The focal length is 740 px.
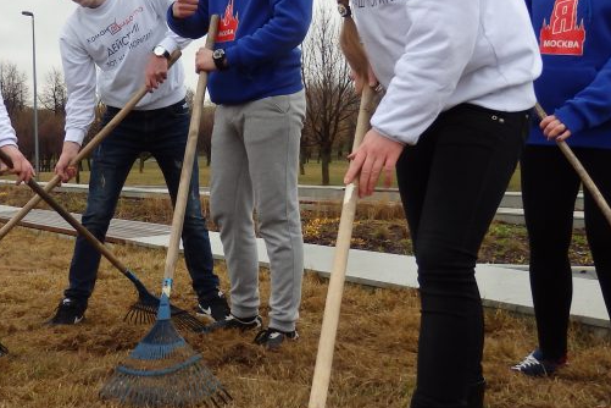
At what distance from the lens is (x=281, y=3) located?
11.0ft

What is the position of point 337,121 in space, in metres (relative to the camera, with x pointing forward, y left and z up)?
(21.81, -0.90, 2.43)

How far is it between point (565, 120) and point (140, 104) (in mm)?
2272

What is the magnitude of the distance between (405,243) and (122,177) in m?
3.38

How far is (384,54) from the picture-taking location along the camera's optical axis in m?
2.18

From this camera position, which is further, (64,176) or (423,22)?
(64,176)

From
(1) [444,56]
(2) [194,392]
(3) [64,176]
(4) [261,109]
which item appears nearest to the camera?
(1) [444,56]

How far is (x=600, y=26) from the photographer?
295cm

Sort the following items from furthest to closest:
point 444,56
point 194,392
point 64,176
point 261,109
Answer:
point 64,176 → point 261,109 → point 194,392 → point 444,56

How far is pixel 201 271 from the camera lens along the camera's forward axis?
4.23 m

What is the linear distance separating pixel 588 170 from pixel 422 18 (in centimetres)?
144

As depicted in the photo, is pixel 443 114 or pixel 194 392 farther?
pixel 194 392

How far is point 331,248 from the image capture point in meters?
6.12

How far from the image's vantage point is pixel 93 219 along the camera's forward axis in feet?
13.8

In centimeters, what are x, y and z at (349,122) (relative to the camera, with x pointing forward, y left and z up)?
(2370, -136, 260)

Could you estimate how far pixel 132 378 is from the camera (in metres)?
2.78

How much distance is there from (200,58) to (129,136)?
927 mm

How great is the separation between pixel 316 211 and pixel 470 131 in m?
7.76

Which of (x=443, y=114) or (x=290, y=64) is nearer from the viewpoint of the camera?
(x=443, y=114)

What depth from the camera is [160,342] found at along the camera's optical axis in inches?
115

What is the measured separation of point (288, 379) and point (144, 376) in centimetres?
62

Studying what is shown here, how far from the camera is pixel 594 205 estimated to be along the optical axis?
291 centimetres

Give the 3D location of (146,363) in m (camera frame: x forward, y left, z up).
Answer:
(2.84, 0.60, -0.60)
